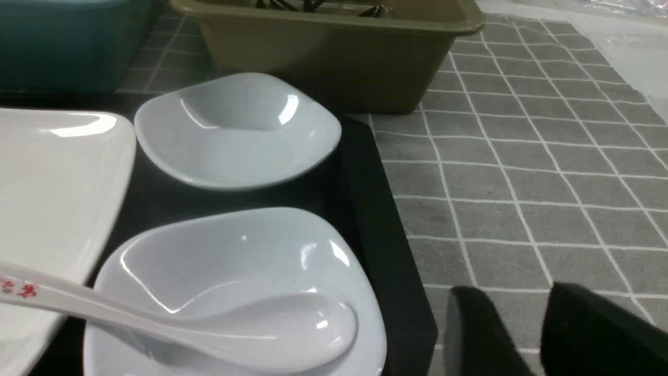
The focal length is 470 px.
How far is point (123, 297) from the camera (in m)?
0.222
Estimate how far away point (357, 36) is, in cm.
33.5
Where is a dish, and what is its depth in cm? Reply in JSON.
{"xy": [235, 132], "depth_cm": 35.7}
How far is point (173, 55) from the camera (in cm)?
45.3
